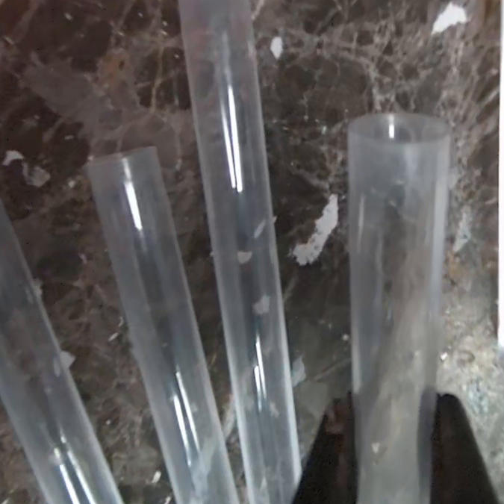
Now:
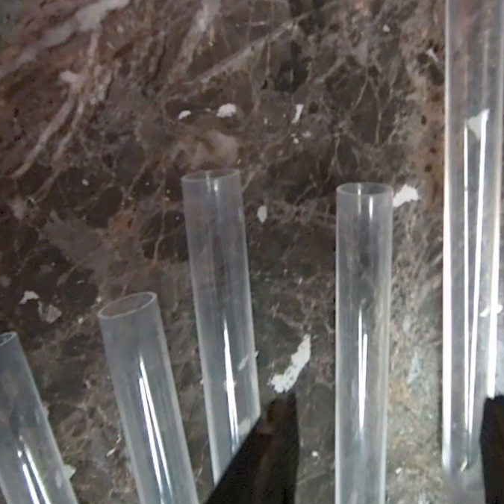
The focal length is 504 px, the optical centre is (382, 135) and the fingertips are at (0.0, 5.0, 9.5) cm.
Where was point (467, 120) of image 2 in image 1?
out of view
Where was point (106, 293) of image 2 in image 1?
[98, 150]
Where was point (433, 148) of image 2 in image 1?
out of view
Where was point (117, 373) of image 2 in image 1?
[114, 245]
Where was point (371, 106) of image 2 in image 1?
out of view
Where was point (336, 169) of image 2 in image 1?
out of view
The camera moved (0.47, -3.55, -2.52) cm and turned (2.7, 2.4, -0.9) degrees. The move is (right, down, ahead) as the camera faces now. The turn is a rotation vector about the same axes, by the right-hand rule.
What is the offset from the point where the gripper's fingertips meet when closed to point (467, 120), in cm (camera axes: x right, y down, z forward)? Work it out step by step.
Same point in image 1: out of view, so can't triangulate
Depth by eye ≈ 13.8 cm
Right of the camera = (x - centre x) × depth / focal length = (467 - 382) × 13.8 / 504 = 2.3 cm
Down from the camera = (y - centre y) × depth / focal length = (120 - 135) × 13.8 / 504 = -0.4 cm
Offset = (right, down, depth) - fingertips = (2.3, -0.4, 13.8) - (0.0, 5.0, 9.5) = (2.3, -5.4, 4.3) cm
Between the fingers? no
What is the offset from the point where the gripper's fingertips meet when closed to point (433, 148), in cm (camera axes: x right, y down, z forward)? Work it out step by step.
Same point in image 1: out of view, so can't triangulate
Depth by eye ≈ 14.1 cm
Right of the camera = (x - centre x) × depth / focal length = (433 - 382) × 14.1 / 504 = 1.4 cm
Down from the camera = (y - centre y) × depth / focal length = (148 - 135) × 14.1 / 504 = 0.4 cm
Offset = (right, down, depth) - fingertips = (1.4, 0.4, 14.1) - (0.0, 5.0, 9.5) = (1.4, -4.6, 4.6) cm
Between the fingers? no
